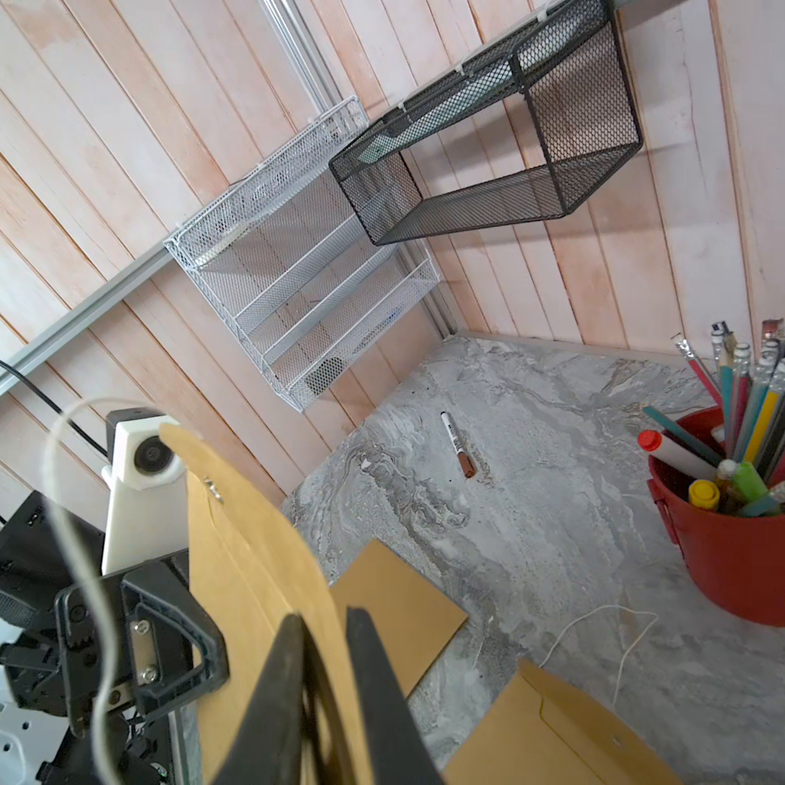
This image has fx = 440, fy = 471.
the red pencil cup offset left or right of the jaws:
right: 28 cm
end effector approach offset of the red pencil cup:
14 cm
